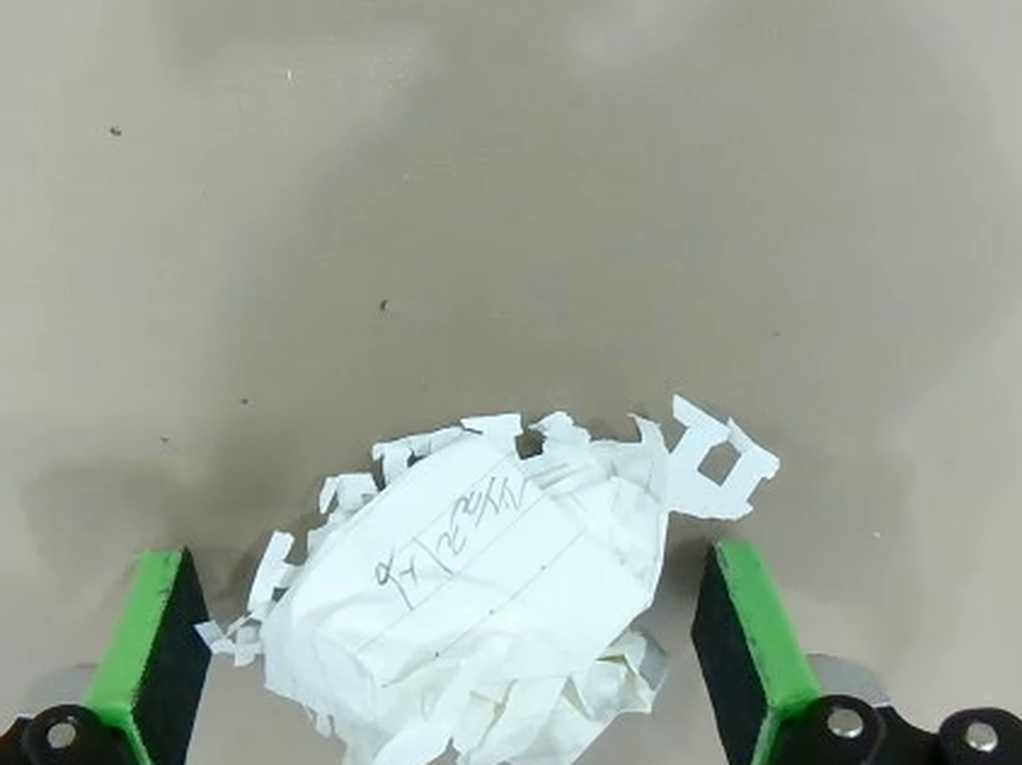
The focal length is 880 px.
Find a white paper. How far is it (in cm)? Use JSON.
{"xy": [461, 606], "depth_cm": 11.7}
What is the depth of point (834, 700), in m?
0.099
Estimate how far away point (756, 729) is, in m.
0.105
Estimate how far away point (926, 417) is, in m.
0.135
